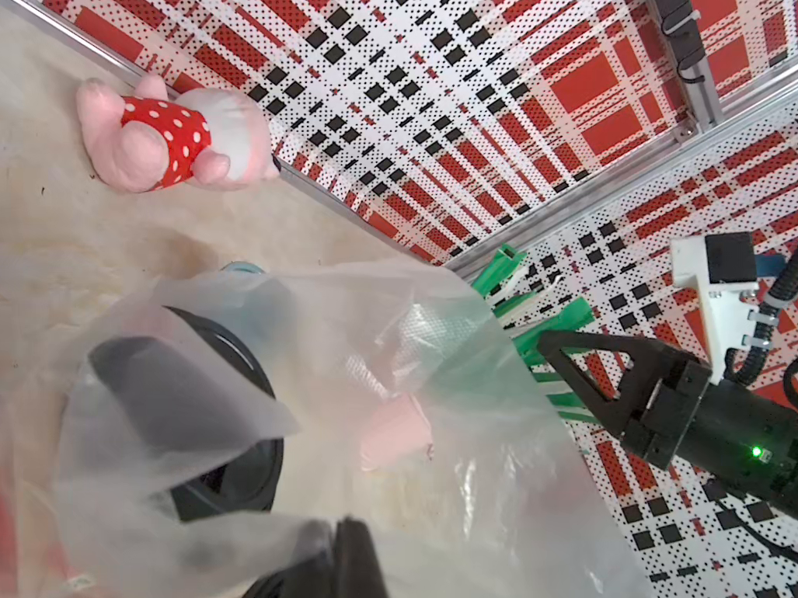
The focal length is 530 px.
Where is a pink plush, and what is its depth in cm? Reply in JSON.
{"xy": [158, 139], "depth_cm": 39.1}
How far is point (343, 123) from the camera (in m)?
0.70
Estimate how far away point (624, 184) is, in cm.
81.9
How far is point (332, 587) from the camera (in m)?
0.08
